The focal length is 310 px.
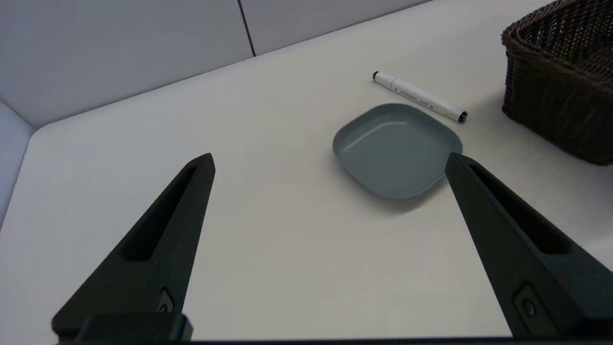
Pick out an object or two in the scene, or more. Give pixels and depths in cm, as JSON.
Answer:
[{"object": "dish", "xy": [397, 148], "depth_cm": 38.6}, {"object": "basket", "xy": [560, 81], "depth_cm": 30.4}, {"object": "marker", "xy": [419, 97], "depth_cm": 43.1}]

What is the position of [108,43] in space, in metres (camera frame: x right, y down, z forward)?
(-0.322, -0.211, 0.485)

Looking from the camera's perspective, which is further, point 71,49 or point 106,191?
point 71,49

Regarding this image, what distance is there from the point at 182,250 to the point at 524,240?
0.090m

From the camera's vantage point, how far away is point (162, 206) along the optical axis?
0.290 feet

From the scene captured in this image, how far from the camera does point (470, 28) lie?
541 millimetres

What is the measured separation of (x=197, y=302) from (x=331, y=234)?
150mm

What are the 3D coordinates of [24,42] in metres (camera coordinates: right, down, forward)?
(-0.420, -0.196, 0.450)

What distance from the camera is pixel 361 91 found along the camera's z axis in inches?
18.58

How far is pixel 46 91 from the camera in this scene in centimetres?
50.2

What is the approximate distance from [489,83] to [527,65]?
120 mm

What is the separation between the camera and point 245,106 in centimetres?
49.1

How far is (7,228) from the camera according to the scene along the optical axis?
0.398m

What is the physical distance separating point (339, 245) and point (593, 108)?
0.277m

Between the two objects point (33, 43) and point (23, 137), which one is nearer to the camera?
point (33, 43)

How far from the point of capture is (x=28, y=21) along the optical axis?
1.425 feet

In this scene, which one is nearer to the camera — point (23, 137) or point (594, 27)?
point (594, 27)

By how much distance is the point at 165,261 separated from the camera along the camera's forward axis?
0.247ft
